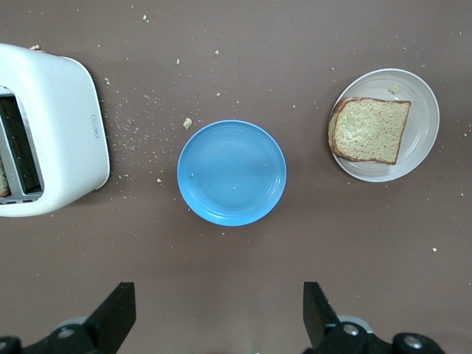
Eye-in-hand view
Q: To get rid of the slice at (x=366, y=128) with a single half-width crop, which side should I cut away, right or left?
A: right
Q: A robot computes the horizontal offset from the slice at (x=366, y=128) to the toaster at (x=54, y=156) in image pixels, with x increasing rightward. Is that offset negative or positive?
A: negative
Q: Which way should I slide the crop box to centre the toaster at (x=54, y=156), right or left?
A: left
